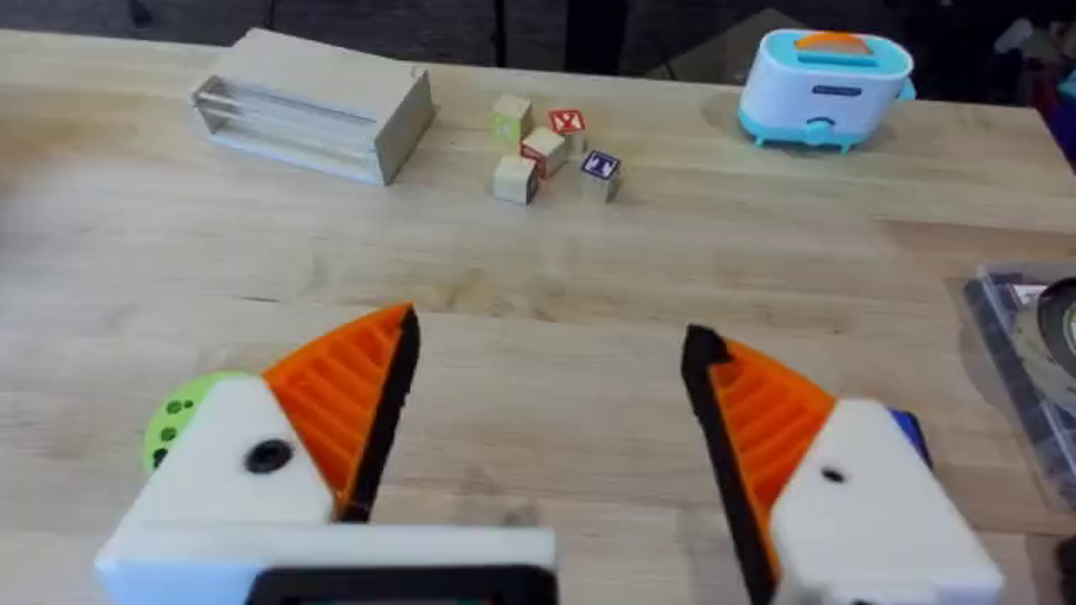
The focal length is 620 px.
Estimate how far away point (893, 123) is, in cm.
63.7
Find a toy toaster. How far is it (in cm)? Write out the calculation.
Position in the image: (828, 78)
Endpoints: (823, 145), (831, 33)
Size in the image = sqrt((831 - 823)^2 + (145 - 33)^2) = 112 px
True size: about 9.9 cm
Depth = focal length * true size / size in the image = 620 * 9.9 / 112 = 54.8 cm
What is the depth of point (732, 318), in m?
0.493
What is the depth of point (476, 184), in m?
0.565
